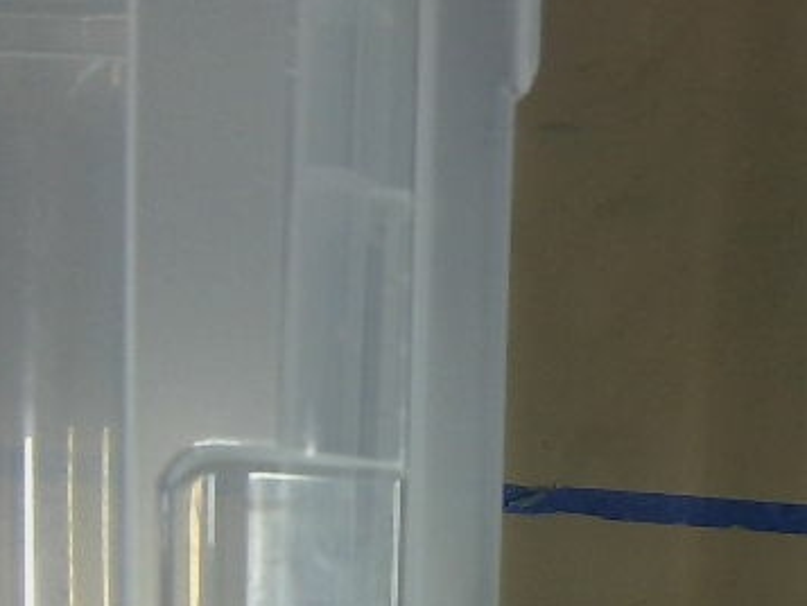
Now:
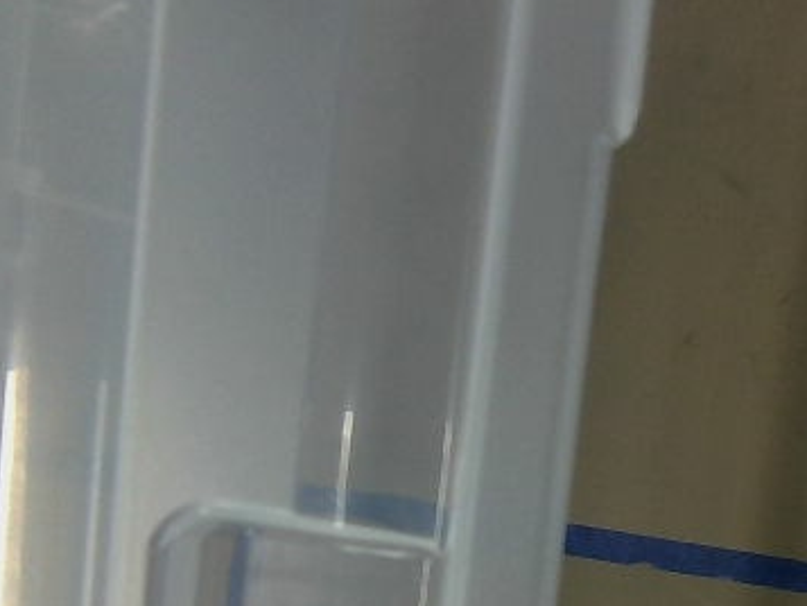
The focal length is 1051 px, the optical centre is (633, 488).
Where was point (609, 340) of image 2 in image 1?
[795, 329]
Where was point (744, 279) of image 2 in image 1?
out of view
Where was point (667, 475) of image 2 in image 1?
out of view
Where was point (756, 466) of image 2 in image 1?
out of view
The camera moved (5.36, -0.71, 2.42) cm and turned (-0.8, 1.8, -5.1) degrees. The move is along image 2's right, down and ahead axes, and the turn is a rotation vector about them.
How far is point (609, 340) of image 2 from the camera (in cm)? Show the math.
In image 1: (795, 329)
Lens distortion: small
With the camera's turn undone = (795, 329) rotated by (0.8, -1.8, 5.1) degrees = (776, 328)
Disparity in x = 776 - 609 = 167 px
Pixels from centre = 776 - 633 = 143 px
Depth = (focal length * move right - pixels from centre * move ahead) / disparity = (1051 * 5.36 - 143 * 2.42) / 167 = (5633.36 - 346.06) / 167 = 5287.3 / 167 = 31.7 cm
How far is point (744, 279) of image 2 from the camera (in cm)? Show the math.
In image 1: out of view, so can't triangulate
Depth ≈ 31.6 cm
